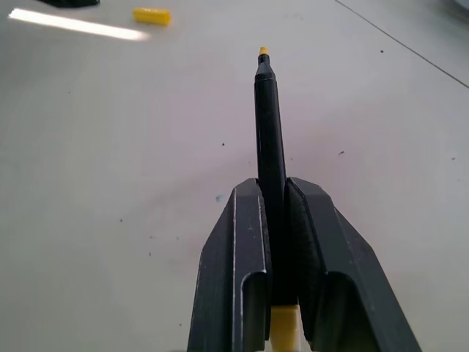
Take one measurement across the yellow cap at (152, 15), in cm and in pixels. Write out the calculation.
Physical size ~ 3.8 cm
Opposite edges: (132, 13), (170, 18)
Size in the image = sqrt((170 - 132)**2 + (18 - 13)**2) = 38 px
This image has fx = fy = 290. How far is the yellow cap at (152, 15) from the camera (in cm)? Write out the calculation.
Depth = focal length * physical size / size in the image = 290 * 3.8 / 38 = 29.0 cm
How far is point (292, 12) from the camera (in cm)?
28.8
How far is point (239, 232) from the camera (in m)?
0.07
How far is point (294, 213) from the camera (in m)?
0.08
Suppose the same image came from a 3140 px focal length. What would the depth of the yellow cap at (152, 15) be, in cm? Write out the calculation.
Depth = focal length * physical size / size in the image = 3140 * 3.8 / 38 = 314.0 cm
